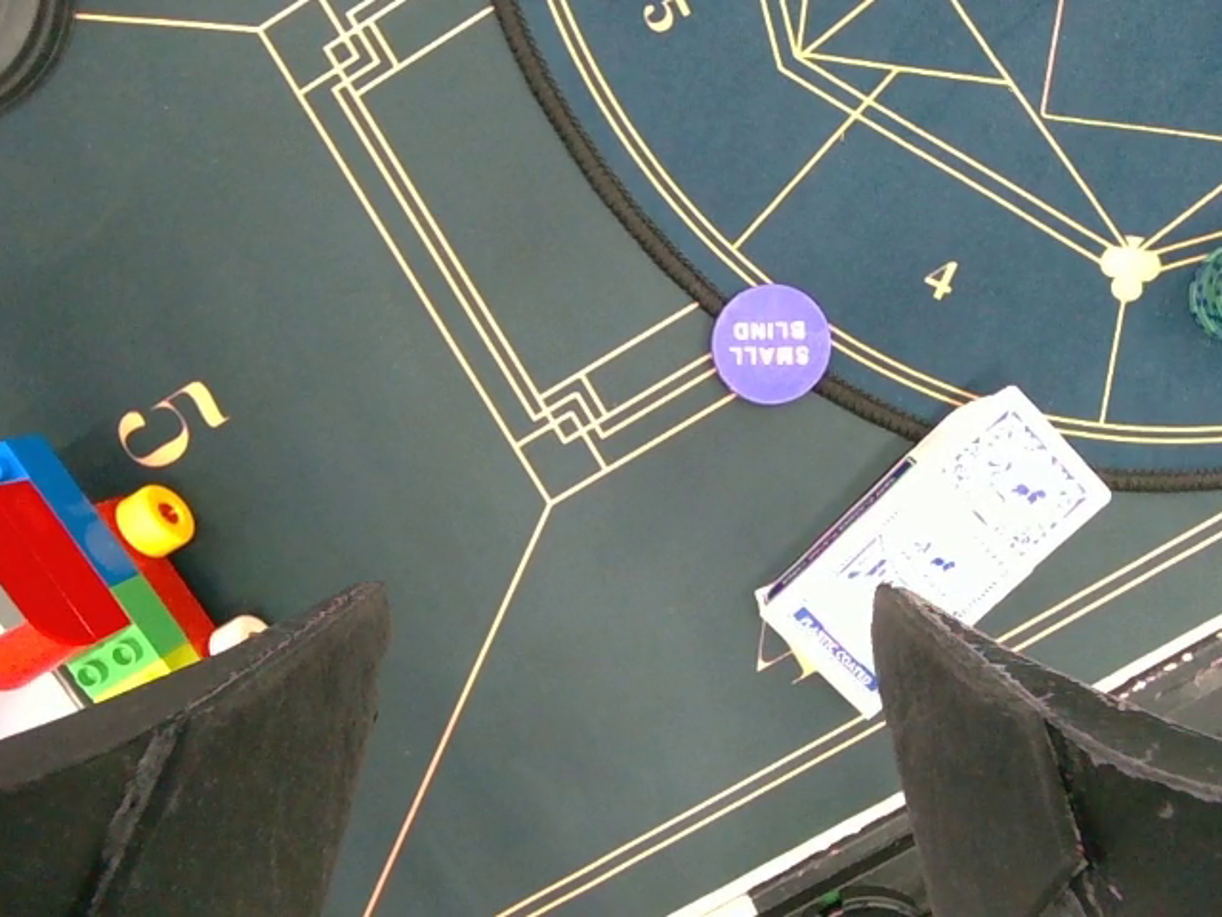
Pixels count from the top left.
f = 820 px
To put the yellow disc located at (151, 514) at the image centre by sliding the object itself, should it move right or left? right
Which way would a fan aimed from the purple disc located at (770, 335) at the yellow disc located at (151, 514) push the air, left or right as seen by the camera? left
